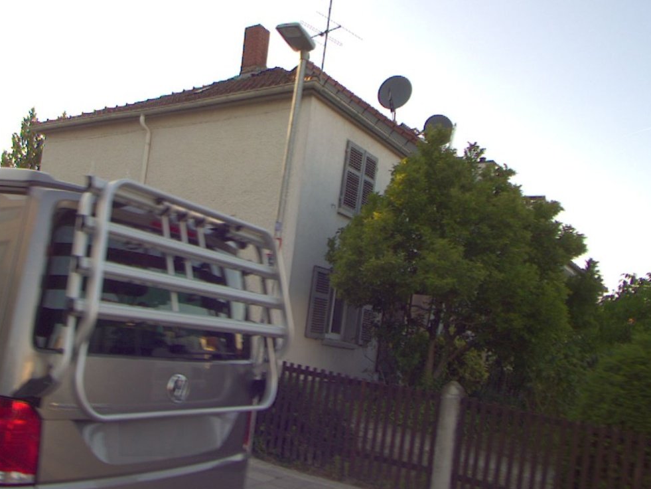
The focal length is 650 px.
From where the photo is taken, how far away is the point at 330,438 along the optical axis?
694 centimetres

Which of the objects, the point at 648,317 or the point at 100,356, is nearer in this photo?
the point at 100,356

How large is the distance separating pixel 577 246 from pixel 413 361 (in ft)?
10.1

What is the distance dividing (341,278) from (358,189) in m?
3.65

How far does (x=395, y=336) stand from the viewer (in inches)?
467

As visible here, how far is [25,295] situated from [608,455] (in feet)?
17.4

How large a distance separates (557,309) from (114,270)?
29.1 ft

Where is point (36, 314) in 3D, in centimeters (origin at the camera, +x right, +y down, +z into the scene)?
(-106, 24, 227)

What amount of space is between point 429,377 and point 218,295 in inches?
362

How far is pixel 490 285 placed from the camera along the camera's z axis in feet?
34.0

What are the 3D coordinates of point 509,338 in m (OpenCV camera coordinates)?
(3.03, 1.55, 11.59)

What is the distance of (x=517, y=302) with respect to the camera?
34.0ft

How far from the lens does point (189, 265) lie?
2.92 meters

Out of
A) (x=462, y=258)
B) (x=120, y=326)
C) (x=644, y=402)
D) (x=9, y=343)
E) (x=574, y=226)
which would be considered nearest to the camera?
(x=9, y=343)

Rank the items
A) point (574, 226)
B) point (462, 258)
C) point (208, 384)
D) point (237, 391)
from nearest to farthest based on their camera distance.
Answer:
point (208, 384) → point (237, 391) → point (462, 258) → point (574, 226)

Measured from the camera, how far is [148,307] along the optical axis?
2.56 metres

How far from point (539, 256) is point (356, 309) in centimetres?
447

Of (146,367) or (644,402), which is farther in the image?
(644,402)

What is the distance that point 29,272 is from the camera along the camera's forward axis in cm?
231

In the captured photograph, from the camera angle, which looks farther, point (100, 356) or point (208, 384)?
point (208, 384)

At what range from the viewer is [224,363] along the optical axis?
3.20 meters

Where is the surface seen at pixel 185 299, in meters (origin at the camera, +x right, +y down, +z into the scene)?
(-0.64, 0.24, 2.91)

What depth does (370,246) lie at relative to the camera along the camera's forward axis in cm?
1047
